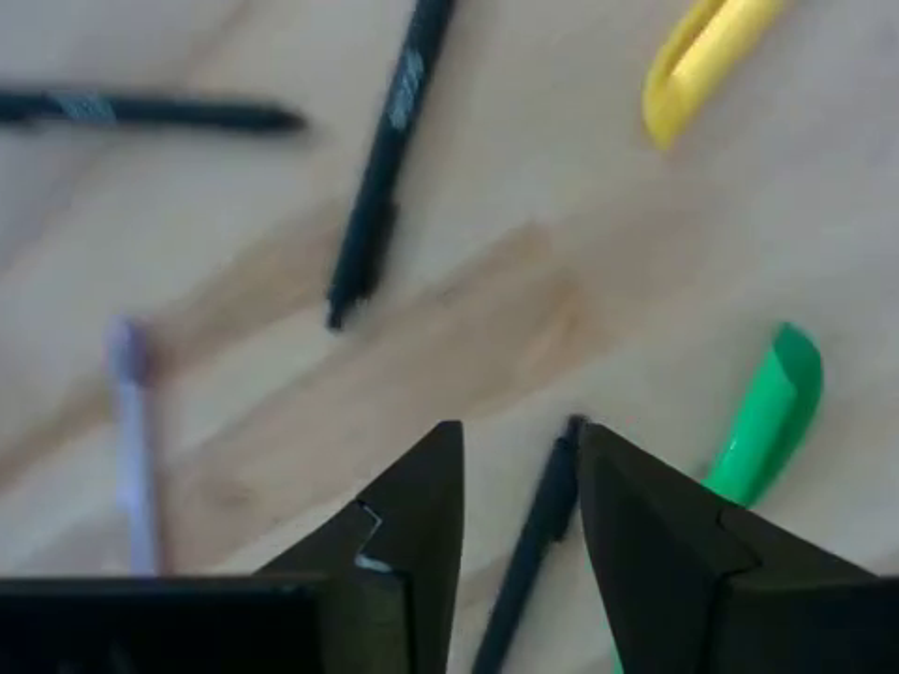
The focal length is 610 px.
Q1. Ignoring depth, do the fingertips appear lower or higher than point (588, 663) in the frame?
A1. The fingertips are higher in the frame.

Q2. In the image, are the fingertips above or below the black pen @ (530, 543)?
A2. In the image, the fingertips are above the black pen @ (530, 543).

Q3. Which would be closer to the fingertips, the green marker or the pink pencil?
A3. The green marker is the nearer one.

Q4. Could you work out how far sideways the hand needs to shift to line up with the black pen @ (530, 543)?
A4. Approximately 12 millimetres right.

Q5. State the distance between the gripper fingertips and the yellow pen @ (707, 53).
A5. Roughly 126 millimetres.

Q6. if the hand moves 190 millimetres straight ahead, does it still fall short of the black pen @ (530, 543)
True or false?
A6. false

